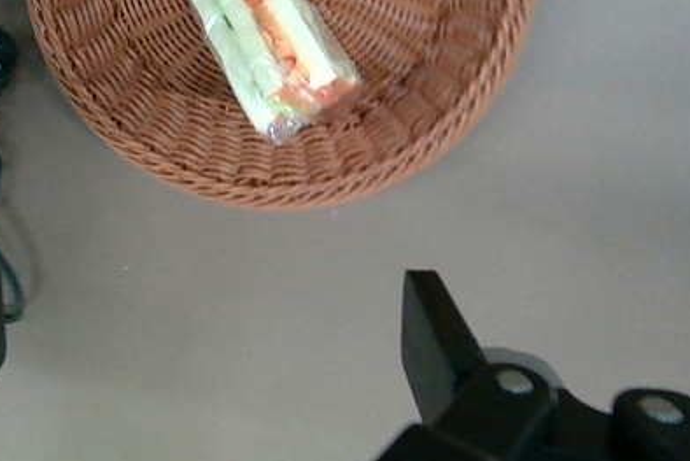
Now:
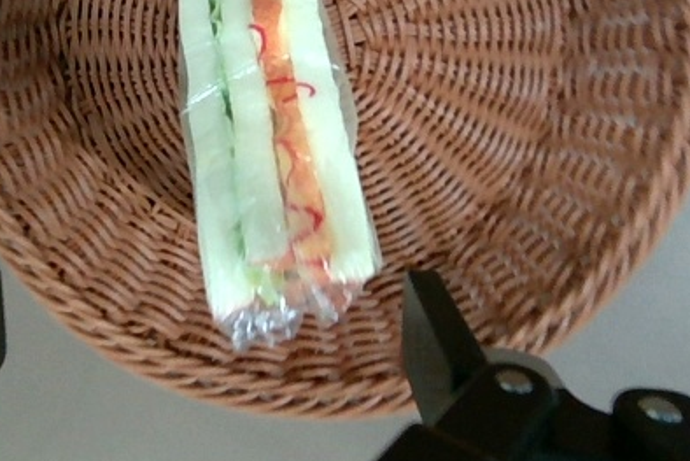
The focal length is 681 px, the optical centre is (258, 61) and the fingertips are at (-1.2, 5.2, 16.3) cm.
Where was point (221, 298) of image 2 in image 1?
[260, 122]
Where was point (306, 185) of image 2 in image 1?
[281, 44]
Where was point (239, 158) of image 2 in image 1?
[243, 48]
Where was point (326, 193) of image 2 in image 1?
[293, 44]
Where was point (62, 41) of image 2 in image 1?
[124, 30]
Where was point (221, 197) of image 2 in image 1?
[239, 71]
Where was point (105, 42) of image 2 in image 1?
[151, 20]
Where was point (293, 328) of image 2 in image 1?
[301, 123]
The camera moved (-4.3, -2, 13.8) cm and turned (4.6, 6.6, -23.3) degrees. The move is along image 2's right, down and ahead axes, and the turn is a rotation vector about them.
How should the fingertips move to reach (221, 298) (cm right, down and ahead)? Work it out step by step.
Match in image 1: (260, 122)
Lens distortion: small
With the camera's turn undone = (260, 122) rotated by (-4.6, -6.6, 23.3) degrees = (147, 157)
Shift in y = 157 - 298 = -141 px
Pixels from centre = 157 - 61 = 96 px
Depth = (focal length * move down - pixels from centre * move ahead) / shift = (681 * (-2) - 96 * 13.8) / (-141) = (-1362 - 1324.8) / (-141) = -2686.8 / (-141) = 19.1 cm
Right of the camera = (x - centre x) * depth / focal length = (221 - 258) * 19.1 / 681 = -1.0 cm
Down from the camera = (y - centre y) * depth / focal length = (298 - 61) * 19.1 / 681 = 6.6 cm
Offset = (right, down, depth) - fingertips = (-1.0, 6.6, 19.1) - (-1.2, 5.2, 16.3) = (0.2, 1.4, 2.8) cm
If I closed now, would that point be between the fingertips? no
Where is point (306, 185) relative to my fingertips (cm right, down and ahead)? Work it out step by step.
Match in image 1: (281, 44)
Lens distortion: small
With the camera's turn undone = (281, 44) rotated by (-4.6, -6.6, 23.3) degrees = (198, 92)
Shift in x = 198 - 306 = -108 px
Pixels from centre = 198 - 258 = -60 px
Depth = (focal length * move right - pixels from centre * move ahead) / shift = (681 * (-4.3) - (-60) * 13.8) / (-108) = (-2928.3 - (-828)) / (-108) = -2100.3 / (-108) = 19.4 cm
Right of the camera = (x - centre x) * depth / focal length = (306 - 258) * 19.4 / 681 = 1.4 cm
Down from the camera = (y - centre y) * depth / focal length = (185 - 61) * 19.4 / 681 = 3.5 cm
Offset = (right, down, depth) - fingertips = (1.4, 3.5, 19.4) - (-1.2, 5.2, 16.3) = (2.6, -1.7, 3.1) cm
If I closed now, would that point be between the fingertips? no
